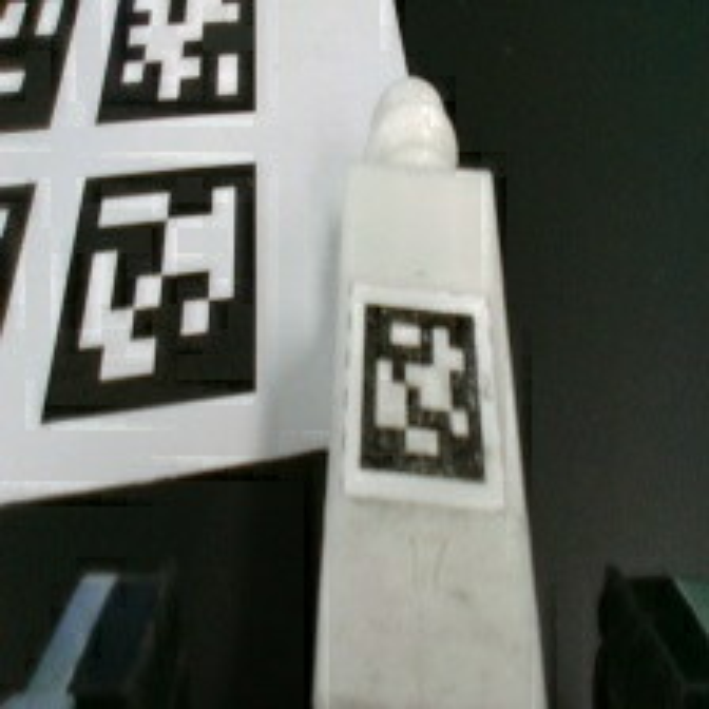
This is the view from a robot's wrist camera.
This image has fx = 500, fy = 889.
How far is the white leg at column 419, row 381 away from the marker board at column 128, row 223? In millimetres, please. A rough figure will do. Roughly 95 millimetres
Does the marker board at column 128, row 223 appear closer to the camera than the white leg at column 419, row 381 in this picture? Nope
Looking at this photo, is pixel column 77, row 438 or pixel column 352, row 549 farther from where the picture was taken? Pixel column 77, row 438
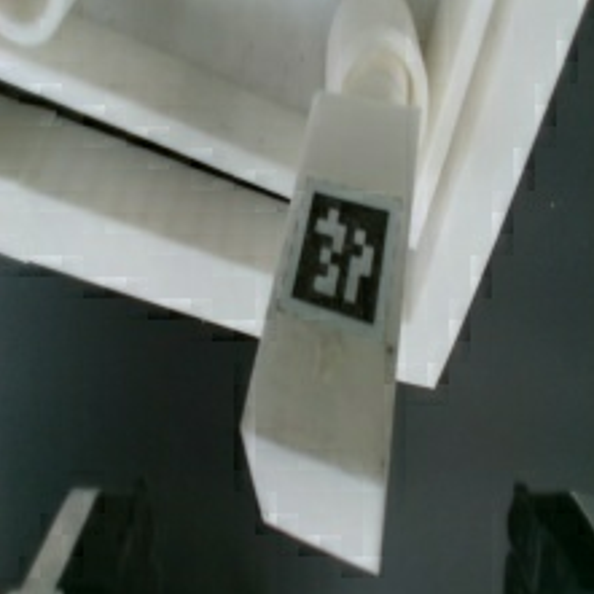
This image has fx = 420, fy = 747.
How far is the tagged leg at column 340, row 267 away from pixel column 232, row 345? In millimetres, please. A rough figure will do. Roughly 130 millimetres
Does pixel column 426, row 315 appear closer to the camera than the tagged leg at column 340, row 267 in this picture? Nope
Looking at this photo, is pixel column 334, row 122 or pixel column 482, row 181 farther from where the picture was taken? Pixel column 482, row 181
